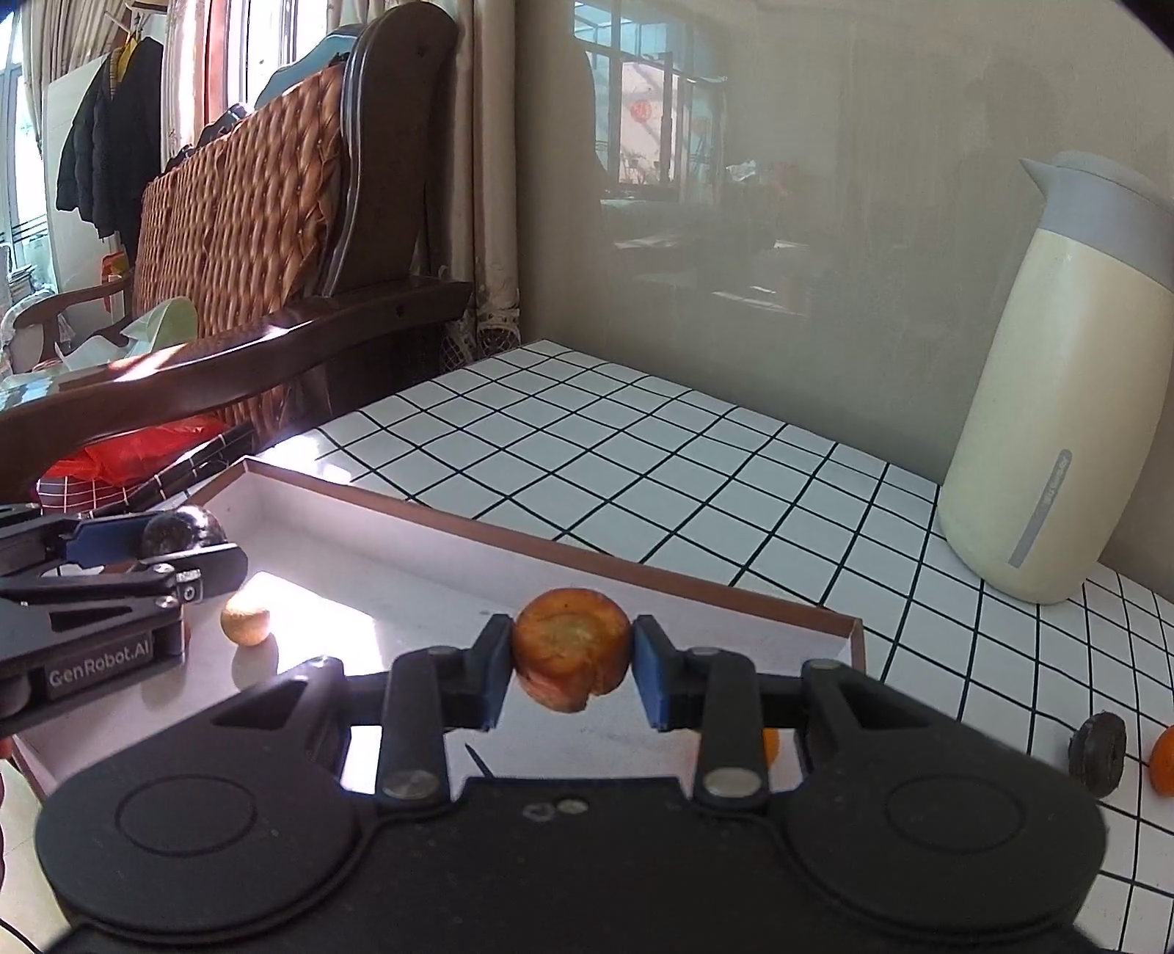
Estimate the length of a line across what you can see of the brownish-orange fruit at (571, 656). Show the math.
Real size ≈ 2.9 cm
Endpoints: (571, 588), (571, 712)
Size in pixels = 712 - 588 = 124 px
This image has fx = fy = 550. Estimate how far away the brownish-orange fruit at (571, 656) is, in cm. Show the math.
Distance = focal length × real size / size in pixels = 550 × 2.9 / 124 = 12.9 cm
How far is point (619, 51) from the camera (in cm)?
39.6
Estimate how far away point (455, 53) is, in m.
0.44
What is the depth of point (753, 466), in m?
0.38
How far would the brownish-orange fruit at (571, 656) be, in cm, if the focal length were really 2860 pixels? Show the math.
Distance = focal length × real size / size in pixels = 2860 × 2.9 / 124 = 66.9 cm
